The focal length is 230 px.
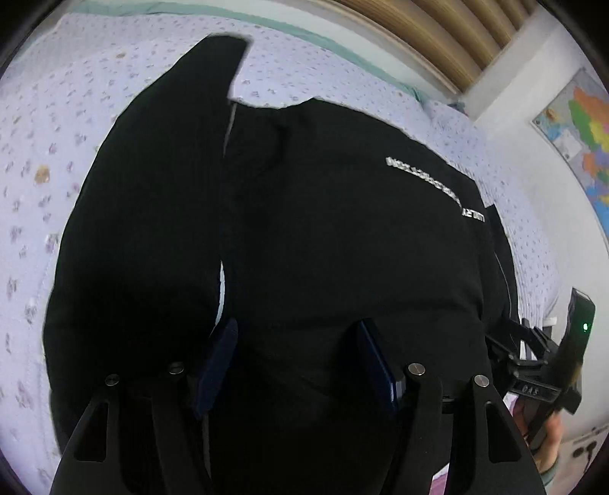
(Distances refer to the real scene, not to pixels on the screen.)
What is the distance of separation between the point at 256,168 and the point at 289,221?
0.04 m

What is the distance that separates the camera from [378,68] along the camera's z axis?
70.6 centimetres

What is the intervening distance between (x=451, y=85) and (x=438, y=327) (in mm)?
1216

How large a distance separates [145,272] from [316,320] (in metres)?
0.08

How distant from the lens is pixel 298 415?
0.09m

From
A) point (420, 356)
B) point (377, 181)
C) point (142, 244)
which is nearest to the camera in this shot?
point (142, 244)

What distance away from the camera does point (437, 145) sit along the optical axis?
2.170 feet

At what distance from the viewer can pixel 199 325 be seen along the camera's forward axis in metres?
0.10

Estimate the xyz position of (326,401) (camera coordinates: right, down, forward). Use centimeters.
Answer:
(1.1, 6.3, 9.2)

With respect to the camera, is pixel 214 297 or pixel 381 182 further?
pixel 381 182

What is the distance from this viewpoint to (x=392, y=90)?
27.37 inches

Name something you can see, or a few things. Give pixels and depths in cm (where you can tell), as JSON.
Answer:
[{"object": "wooden slatted headboard", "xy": [437, 34]}, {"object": "pale purple flowered sheet", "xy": [50, 152]}, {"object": "coloured map", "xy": [586, 129]}, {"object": "large black garment", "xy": [304, 228], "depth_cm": 12.0}]

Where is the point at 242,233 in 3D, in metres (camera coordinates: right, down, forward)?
(-0.029, -0.013, 0.116)

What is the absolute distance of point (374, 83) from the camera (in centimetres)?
64.4

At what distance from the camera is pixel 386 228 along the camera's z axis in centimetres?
13.2

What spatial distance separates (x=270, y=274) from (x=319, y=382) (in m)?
0.06

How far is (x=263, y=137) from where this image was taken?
0.440 feet
